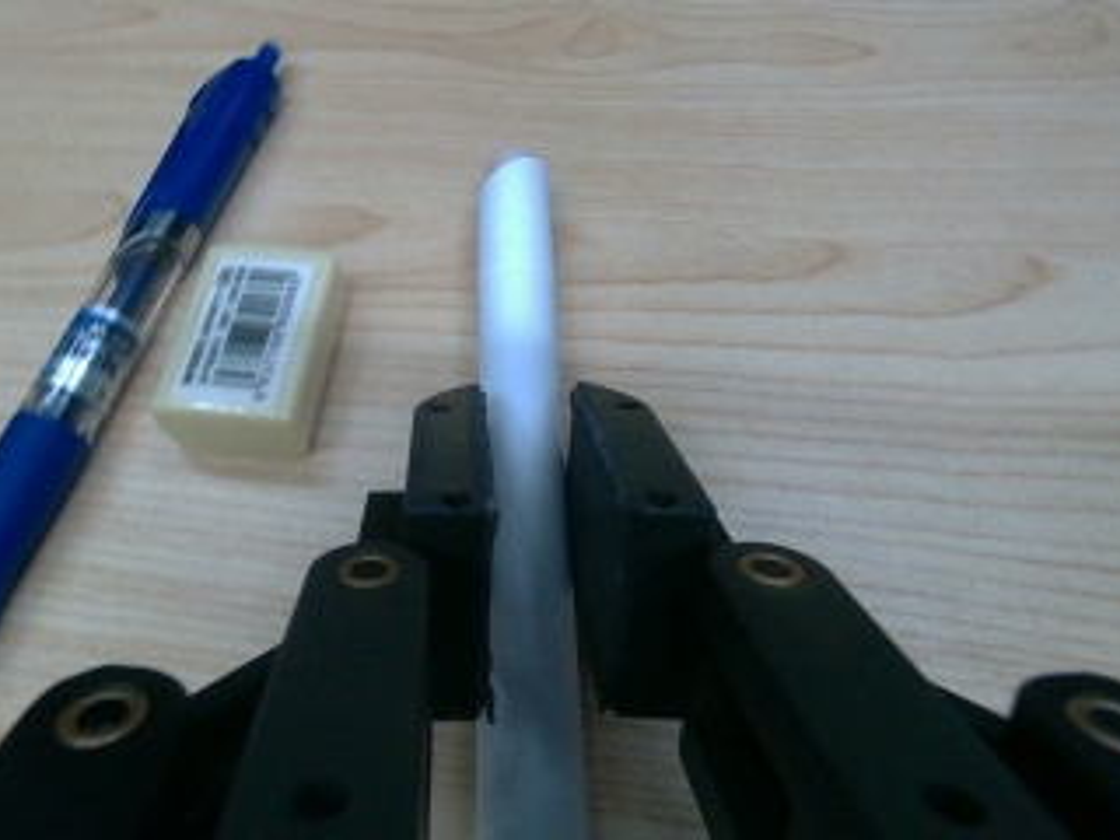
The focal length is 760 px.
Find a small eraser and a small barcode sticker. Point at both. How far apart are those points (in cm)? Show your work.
Small eraser: at (236, 397), depth ~ 11.1 cm
Small barcode sticker: at (243, 337), depth ~ 11.6 cm
Gap across the image ~ 0.9 cm
Depth gap = 11.6 - 11.1 = 0.5 cm
Distance = sqrt(gap across the image**2 + depth gap**2) = sqrt(0.9**2 + 0.5**2) = 1.0 cm
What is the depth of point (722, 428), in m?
0.118
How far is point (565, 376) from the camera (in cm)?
11.0
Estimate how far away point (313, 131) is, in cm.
15.8
